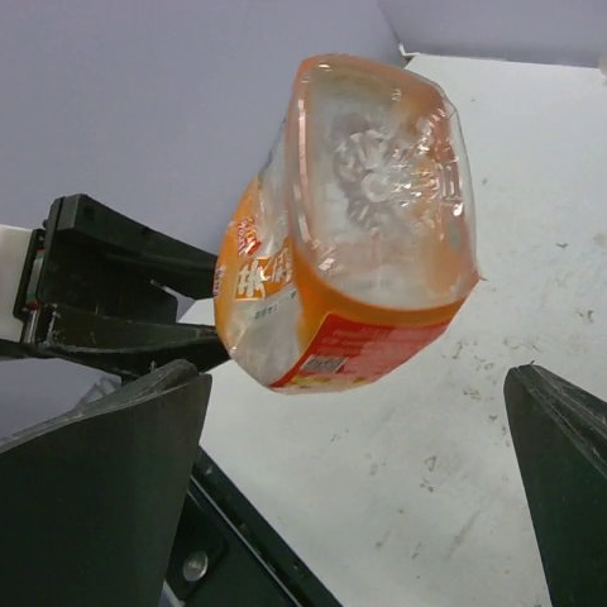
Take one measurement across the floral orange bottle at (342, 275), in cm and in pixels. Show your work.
Physical span ≈ 12.0 cm
Edge pixels: (291, 391), (429, 83)
Apparent span = √((429 − 291)² + (391 − 83)²) = 338 px
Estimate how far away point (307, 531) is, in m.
0.54
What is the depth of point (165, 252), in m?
0.31
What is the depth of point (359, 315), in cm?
16.4
